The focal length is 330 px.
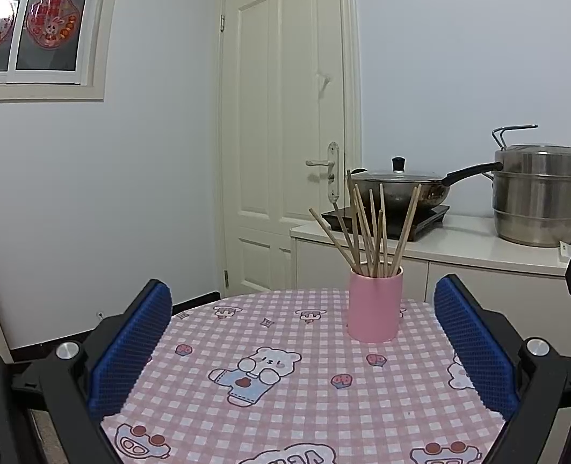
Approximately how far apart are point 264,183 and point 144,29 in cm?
107.8

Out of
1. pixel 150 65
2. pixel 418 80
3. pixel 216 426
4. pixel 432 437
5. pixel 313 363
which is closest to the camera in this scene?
pixel 432 437

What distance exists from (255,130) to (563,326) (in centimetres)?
153.1

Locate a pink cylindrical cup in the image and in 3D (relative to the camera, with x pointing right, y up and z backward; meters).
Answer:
(375,305), at (0.125, -0.107, -0.454)

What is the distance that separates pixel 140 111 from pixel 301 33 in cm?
90.8

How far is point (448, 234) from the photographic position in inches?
31.71

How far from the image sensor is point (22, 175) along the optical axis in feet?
3.771

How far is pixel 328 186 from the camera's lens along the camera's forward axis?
4.575 feet

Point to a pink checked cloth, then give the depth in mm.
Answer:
[301, 418], 323 mm

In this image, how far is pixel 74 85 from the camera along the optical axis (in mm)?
1267

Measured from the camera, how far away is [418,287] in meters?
0.699

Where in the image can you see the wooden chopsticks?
[371, 225]

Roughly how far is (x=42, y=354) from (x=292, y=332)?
61.12 inches

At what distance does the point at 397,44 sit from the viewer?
105.2cm

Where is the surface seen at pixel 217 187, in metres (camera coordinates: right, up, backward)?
(-0.399, 0.253, -1.904)

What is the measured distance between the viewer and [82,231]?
141.8cm

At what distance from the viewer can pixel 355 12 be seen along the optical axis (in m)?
1.123

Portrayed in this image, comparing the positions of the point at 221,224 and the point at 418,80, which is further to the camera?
the point at 221,224

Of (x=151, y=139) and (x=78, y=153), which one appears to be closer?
(x=78, y=153)

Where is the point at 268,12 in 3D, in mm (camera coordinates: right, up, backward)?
(-100, 1108, -1425)
